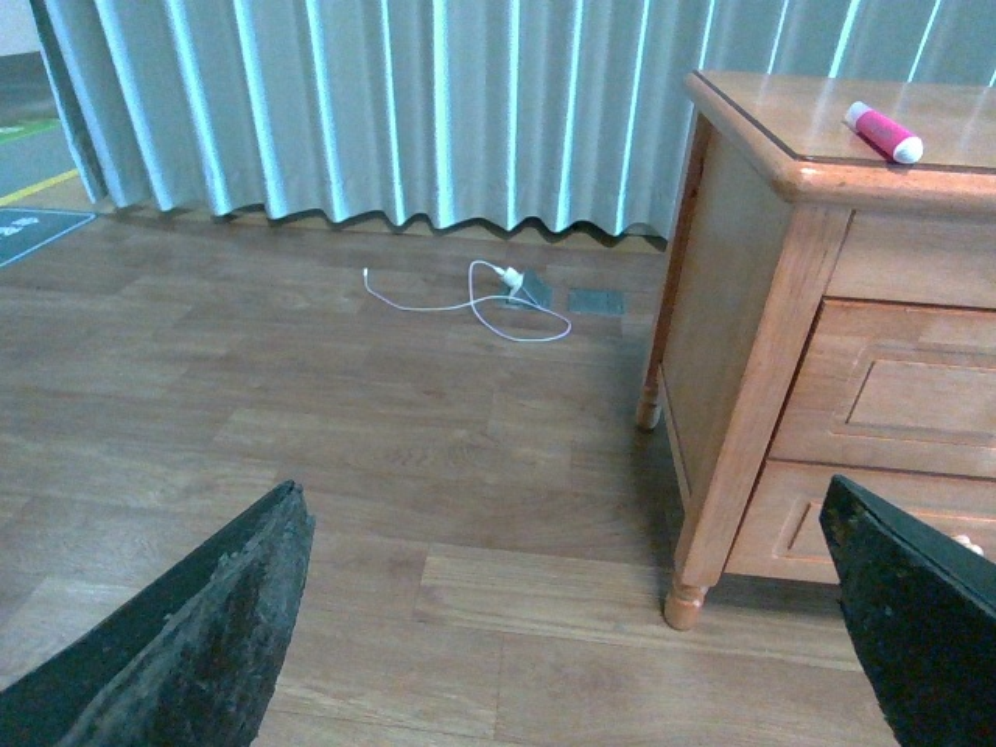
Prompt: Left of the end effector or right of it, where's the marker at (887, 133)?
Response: Right, that's it.

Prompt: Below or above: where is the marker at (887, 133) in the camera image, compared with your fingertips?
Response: The marker at (887, 133) appears above the fingertips in the camera image.

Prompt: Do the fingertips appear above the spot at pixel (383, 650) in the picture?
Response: Yes.

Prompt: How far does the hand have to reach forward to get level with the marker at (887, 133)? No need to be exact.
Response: I'd say 35 centimeters.

